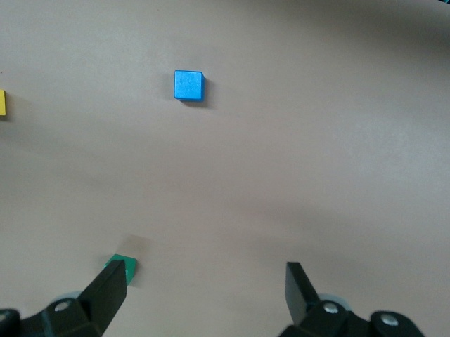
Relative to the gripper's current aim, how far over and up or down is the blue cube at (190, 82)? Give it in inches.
Left 2.0 in, then up 6.9 in.

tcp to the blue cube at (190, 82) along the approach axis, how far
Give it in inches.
Approximately 13.3 in.

